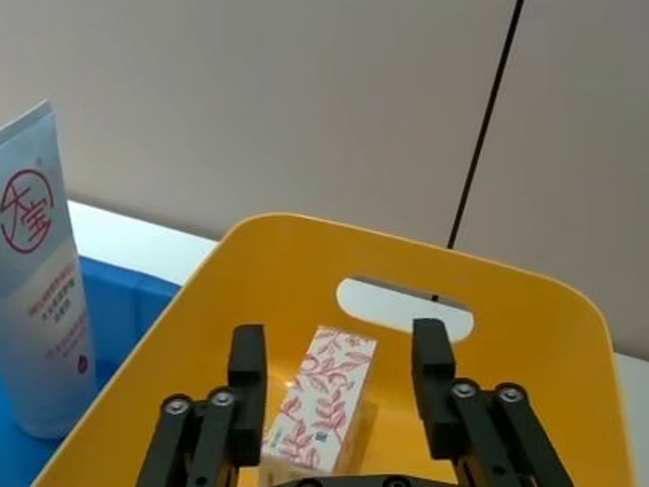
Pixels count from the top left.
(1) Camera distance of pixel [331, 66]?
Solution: 434 millimeters
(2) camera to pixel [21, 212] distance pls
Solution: 271 millimeters
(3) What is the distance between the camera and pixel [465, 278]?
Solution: 321 millimeters
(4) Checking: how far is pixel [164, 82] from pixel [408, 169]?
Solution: 194 millimeters
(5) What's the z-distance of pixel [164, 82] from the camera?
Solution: 478 millimeters
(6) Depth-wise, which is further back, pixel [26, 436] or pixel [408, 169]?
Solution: pixel [408, 169]
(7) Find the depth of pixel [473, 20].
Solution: 391 millimeters
